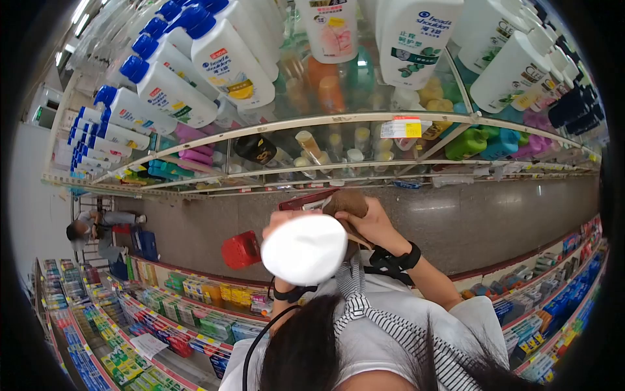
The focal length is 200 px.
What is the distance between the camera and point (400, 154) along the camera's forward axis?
88.0 cm

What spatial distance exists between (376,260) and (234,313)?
3.554 ft

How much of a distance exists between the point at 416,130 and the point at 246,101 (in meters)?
0.284

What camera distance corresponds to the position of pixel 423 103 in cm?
46.6

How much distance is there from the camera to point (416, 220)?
51.80 inches

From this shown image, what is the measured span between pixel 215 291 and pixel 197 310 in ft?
0.891

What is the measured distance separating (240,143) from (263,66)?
277 mm

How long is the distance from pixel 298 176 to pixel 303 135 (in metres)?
0.728

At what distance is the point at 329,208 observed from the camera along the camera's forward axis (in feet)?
1.163

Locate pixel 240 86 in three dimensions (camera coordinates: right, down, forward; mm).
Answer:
(-105, -160, 256)

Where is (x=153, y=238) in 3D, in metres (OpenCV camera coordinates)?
(-1.663, 0.485, 1.583)

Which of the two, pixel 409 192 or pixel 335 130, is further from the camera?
pixel 409 192

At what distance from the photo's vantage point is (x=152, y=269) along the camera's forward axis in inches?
54.70

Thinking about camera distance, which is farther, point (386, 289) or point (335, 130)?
point (335, 130)

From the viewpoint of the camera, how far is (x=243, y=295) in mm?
1194

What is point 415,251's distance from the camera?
308 millimetres

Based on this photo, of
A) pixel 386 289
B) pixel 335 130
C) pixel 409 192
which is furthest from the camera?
pixel 409 192

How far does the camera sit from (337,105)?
20.25 inches

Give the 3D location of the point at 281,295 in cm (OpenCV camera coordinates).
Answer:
(-5.2, 18.6, 32.6)

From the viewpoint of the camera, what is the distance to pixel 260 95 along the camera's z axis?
30.0 centimetres

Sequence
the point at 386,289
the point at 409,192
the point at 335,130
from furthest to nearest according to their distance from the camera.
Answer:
the point at 409,192
the point at 335,130
the point at 386,289

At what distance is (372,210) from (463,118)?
23.8 cm
